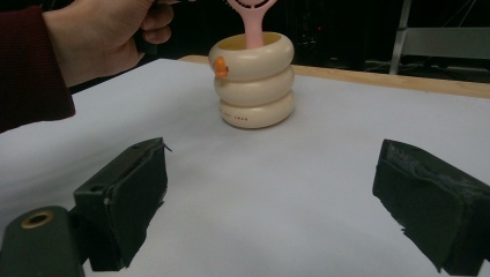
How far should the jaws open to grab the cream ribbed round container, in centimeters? 9.6 cm
